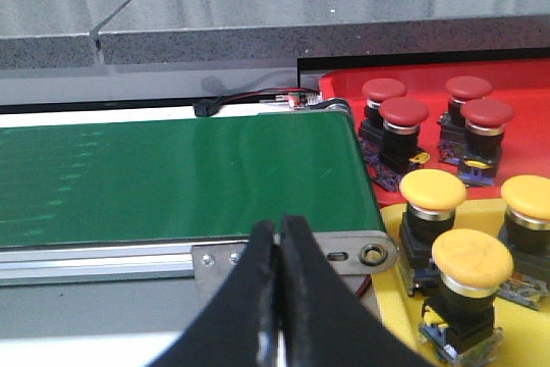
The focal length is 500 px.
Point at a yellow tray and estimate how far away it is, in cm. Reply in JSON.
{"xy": [539, 336], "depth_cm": 29.4}
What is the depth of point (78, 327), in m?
0.320
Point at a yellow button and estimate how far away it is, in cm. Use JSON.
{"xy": [535, 196], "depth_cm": 28.8}
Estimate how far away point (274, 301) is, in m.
0.083
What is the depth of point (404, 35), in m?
0.548
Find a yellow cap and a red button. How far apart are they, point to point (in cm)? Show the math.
Yellow cap: pixel (469, 255), depth: about 25.2 cm
Red button: pixel (401, 111), depth: about 39.4 cm
Offset in the image plane: about 7.4 cm
Depth offset = 39.4 - 25.2 = 14.2 cm
Total distance = sqrt(offset in the image plane^2 + depth offset^2) = sqrt(7.4^2 + 14.2^2) = 16.0 cm
